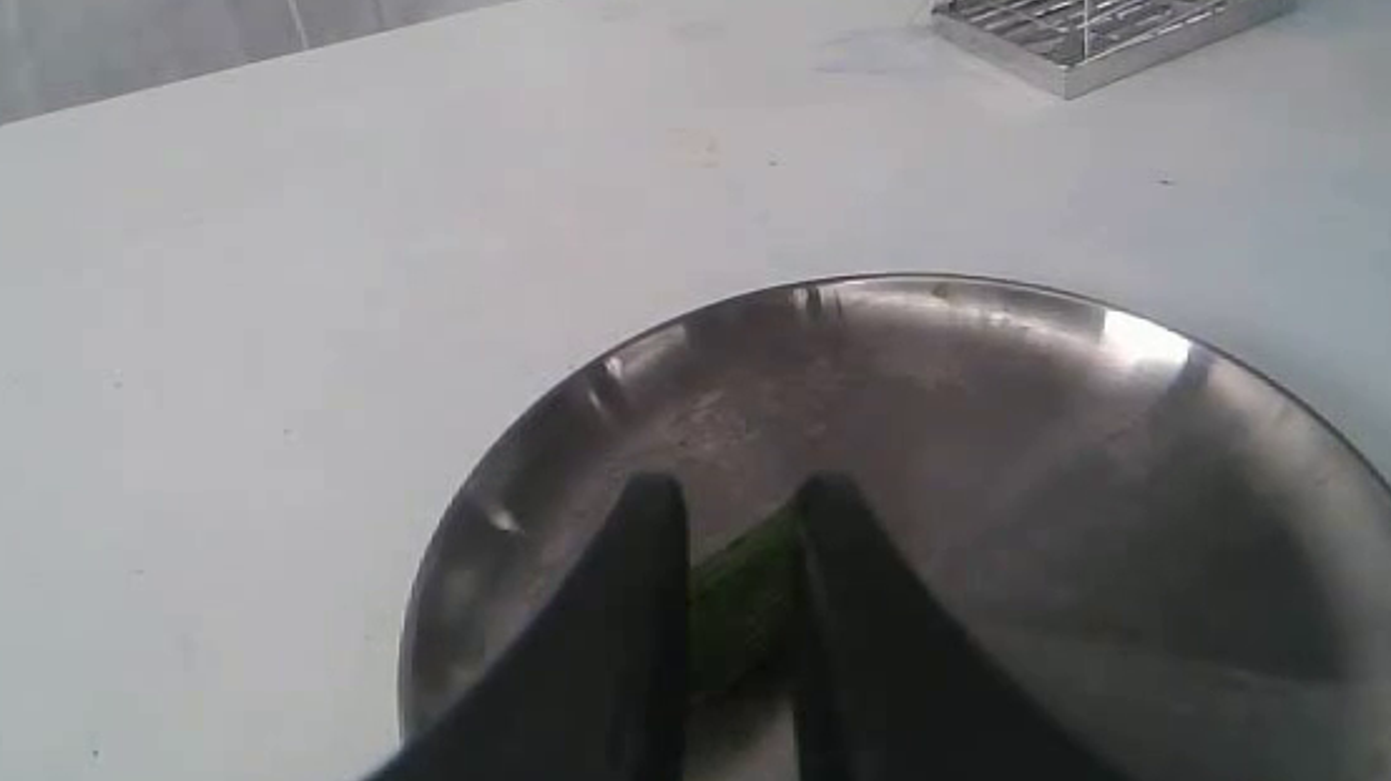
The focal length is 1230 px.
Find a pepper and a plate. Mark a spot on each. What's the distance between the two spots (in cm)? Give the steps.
Pepper: at (746, 598), depth ≈ 30.9 cm
Plate: at (1178, 516), depth ≈ 33.3 cm
Difference across the image ≈ 11.7 cm
Depth difference = 33.3 − 30.9 = 2.4 cm
Total distance = √(difference across the image² + depth difference²) = √(11.7² + 2.4²) = 11.9 cm
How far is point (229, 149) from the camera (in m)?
0.605
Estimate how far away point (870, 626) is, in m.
0.087
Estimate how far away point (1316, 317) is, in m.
0.403
